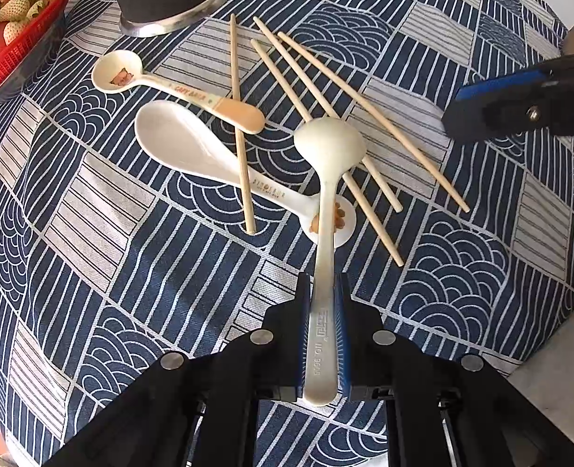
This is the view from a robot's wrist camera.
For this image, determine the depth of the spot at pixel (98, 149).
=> 16.7 cm.
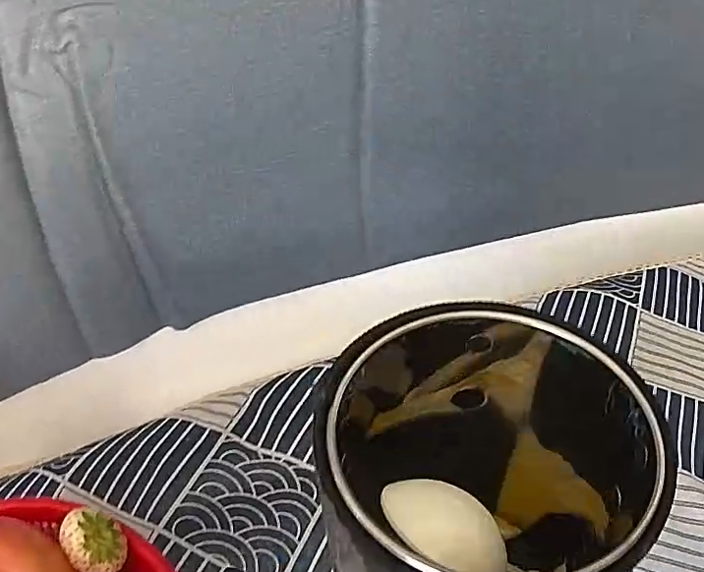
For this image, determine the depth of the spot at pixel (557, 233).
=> 49.5 cm.
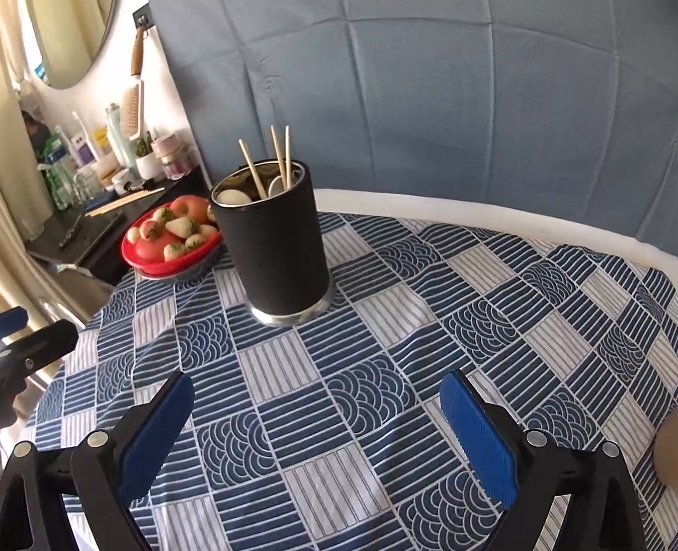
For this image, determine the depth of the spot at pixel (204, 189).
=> 65.1 cm.
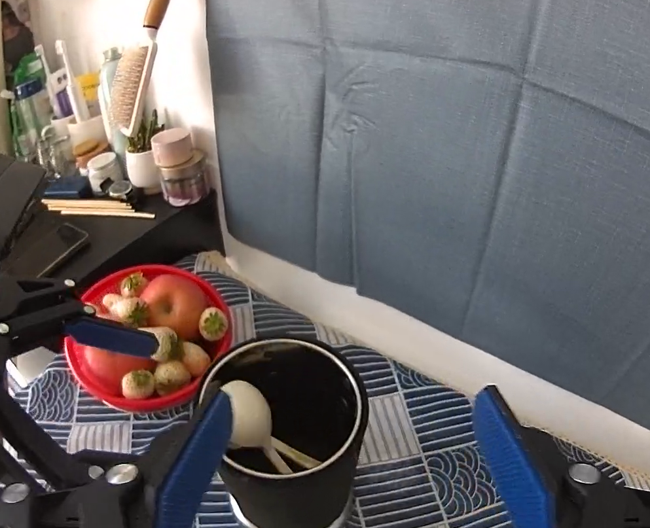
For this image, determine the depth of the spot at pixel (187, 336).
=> 37.7 cm.
